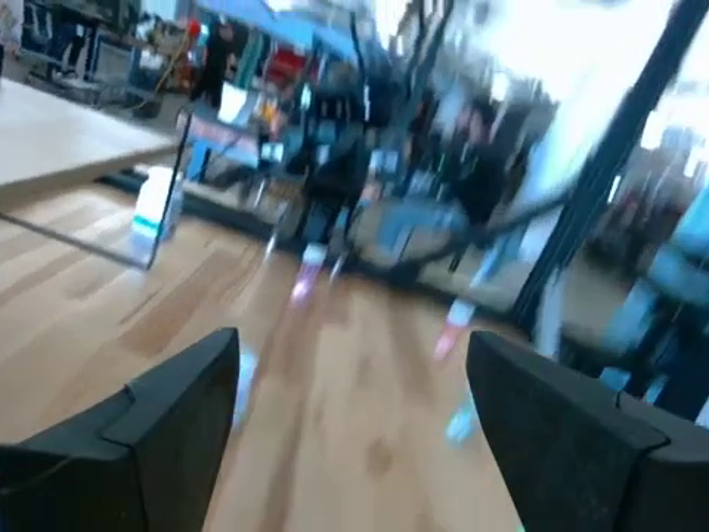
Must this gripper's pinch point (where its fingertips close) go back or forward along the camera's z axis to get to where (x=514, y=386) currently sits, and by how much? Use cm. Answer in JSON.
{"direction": "back", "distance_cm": 2.2}

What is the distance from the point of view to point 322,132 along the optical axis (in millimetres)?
578

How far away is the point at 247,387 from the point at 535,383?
345mm

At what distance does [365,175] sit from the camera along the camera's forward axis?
0.621 meters

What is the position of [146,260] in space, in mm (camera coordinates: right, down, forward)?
(-240, -6, 536)

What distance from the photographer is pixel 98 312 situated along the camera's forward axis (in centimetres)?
41.1

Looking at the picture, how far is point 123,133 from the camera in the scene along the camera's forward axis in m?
0.415

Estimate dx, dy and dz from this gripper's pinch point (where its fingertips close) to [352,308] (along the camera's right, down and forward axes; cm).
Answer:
(-0.6, 3.6, 52.5)

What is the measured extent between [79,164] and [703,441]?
1.094 ft

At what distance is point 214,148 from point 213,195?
0.944 metres

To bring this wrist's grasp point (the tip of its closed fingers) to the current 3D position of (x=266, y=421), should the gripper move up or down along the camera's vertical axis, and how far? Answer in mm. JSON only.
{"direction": "down", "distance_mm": 101}

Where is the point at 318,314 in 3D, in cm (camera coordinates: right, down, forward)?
(-4.5, 5.8, 57.8)

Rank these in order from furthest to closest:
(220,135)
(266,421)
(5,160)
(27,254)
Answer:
(220,135) → (27,254) → (266,421) → (5,160)

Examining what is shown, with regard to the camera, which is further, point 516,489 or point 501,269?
point 501,269

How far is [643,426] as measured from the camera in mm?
67

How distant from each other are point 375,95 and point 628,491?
0.562 m

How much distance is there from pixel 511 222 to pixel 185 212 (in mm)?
508

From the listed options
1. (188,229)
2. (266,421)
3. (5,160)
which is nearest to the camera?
(5,160)

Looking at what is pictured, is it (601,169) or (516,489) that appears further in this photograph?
(601,169)

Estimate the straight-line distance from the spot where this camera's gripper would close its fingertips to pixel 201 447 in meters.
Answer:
0.043

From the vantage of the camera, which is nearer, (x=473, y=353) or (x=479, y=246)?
(x=473, y=353)

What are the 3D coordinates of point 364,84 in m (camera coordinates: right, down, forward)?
(0.010, -0.211, 0.561)

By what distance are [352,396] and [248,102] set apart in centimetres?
164.4

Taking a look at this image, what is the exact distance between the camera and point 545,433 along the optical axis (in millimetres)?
80

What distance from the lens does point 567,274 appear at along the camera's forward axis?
0.751 meters

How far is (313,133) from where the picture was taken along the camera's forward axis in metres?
0.580

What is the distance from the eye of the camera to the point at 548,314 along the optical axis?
2.427ft
